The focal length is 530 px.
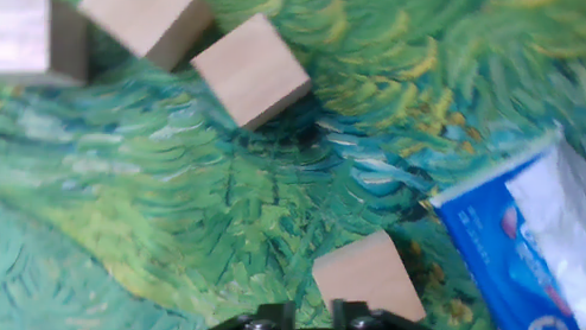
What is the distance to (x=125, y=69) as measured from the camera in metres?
0.44

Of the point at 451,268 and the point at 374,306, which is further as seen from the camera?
the point at 451,268

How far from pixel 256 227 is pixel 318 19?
0.576 ft

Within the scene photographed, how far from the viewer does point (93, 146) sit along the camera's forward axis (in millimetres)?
443

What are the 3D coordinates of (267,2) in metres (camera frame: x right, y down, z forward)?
(-0.021, -0.131, 0.436)

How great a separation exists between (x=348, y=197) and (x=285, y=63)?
0.401 feet

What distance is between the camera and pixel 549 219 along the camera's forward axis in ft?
1.22

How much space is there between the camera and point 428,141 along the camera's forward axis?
1.401 ft

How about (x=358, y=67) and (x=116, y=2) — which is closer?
(x=116, y=2)

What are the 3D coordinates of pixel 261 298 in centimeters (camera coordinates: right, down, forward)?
(-2.5, 10.7, 43.4)

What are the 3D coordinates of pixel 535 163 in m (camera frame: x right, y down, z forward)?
(0.174, -0.001, 0.376)

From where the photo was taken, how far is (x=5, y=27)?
1.278 ft

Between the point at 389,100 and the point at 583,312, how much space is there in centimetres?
20.8

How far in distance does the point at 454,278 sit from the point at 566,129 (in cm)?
14.9

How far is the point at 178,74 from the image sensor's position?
440 mm

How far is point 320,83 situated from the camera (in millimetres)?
433

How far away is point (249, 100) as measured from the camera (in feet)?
1.24

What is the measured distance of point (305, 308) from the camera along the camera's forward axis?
0.43 m

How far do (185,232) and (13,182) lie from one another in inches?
5.66

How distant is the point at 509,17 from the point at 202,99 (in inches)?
10.12

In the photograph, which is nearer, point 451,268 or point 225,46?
point 225,46
